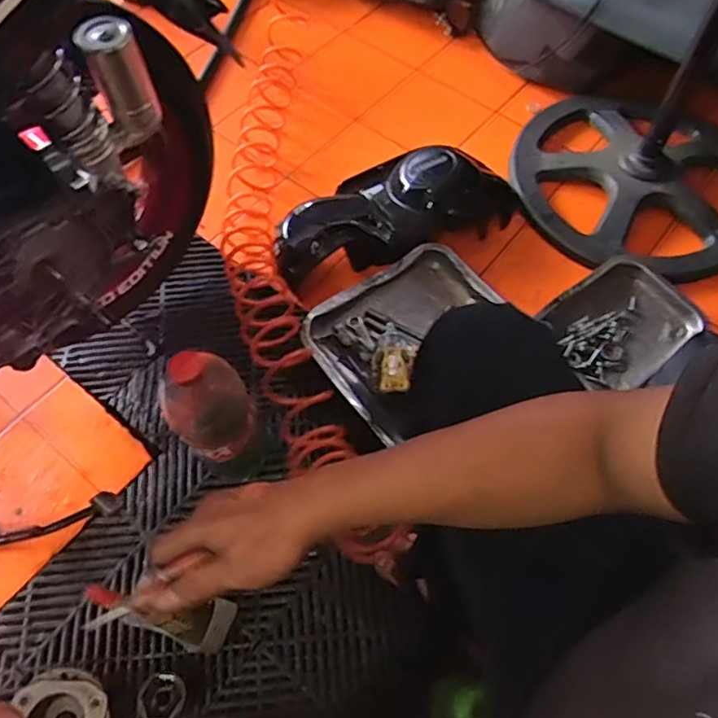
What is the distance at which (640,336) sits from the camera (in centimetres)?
94.1

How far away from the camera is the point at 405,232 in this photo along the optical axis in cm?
95.5

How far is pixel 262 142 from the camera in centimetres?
109.6

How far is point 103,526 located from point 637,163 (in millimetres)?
1021

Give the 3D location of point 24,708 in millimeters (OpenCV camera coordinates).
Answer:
(-373, 391, 666)

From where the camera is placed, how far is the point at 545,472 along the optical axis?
39.1 centimetres

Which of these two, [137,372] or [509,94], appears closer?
[137,372]

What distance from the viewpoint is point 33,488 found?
2.701ft

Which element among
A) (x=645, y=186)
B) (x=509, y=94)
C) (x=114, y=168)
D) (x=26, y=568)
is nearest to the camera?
(x=114, y=168)

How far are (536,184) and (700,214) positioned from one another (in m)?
0.314

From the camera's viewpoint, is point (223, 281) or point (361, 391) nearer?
point (361, 391)

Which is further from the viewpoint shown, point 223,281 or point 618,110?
point 618,110

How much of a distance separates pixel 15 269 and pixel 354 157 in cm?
68.3

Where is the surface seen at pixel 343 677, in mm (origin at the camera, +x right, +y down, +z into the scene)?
(-18, 379, 709)

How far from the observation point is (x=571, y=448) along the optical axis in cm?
38.2

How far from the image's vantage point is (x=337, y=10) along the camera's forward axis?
130.1cm

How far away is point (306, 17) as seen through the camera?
1251mm

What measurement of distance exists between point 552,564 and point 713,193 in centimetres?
84.6

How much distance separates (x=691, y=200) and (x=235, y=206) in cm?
82.3

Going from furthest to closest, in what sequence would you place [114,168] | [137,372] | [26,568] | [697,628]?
[137,372] > [26,568] > [114,168] > [697,628]

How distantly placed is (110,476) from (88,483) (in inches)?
1.18

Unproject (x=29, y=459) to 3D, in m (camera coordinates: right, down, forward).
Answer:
(-0.465, 0.142, 0.842)

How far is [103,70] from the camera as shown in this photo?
0.565 metres
